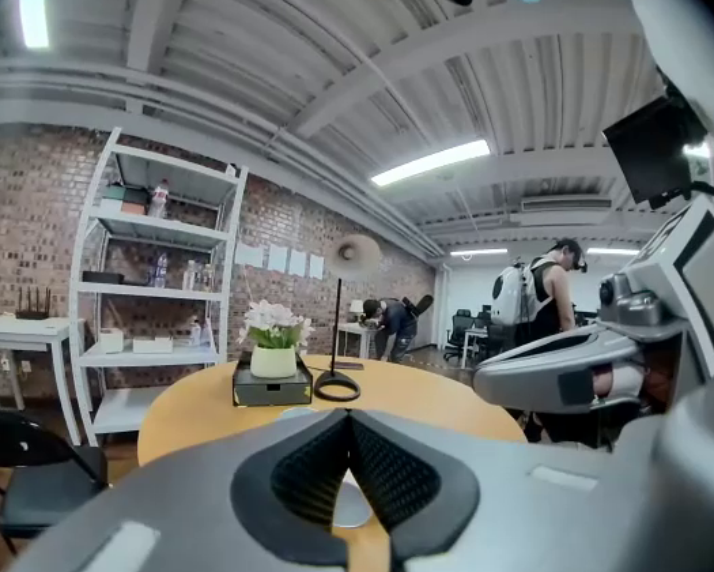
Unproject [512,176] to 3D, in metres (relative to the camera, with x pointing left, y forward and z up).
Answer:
(-1.805, 1.993, 1.313)

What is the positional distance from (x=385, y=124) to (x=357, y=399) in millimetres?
2510

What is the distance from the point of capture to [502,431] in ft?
1.193

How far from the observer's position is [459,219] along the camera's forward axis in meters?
3.638

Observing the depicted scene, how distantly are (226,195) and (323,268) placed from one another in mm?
1461

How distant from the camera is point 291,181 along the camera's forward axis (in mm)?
2314

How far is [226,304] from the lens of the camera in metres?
1.207

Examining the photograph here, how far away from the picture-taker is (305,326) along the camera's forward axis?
22.74 inches

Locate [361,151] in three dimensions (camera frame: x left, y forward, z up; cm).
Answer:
(-6.8, 240.5, 170.1)

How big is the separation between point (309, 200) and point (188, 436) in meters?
2.663

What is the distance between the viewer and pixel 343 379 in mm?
637

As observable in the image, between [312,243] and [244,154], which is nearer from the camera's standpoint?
[244,154]

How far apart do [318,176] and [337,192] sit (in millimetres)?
607

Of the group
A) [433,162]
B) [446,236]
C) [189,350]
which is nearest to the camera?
[189,350]

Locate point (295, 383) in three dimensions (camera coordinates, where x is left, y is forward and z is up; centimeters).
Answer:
(15.0, 45.7, -23.9)

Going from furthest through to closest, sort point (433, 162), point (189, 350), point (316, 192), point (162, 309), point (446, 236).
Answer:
point (446, 236) → point (316, 192) → point (433, 162) → point (162, 309) → point (189, 350)

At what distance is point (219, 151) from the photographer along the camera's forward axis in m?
1.651

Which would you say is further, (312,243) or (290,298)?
(312,243)

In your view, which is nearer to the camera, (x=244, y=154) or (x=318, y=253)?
(x=244, y=154)

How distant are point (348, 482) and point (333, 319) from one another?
2657 millimetres

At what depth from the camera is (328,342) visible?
2708 mm

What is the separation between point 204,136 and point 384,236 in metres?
3.062

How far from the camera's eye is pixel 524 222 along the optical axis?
2.872 metres
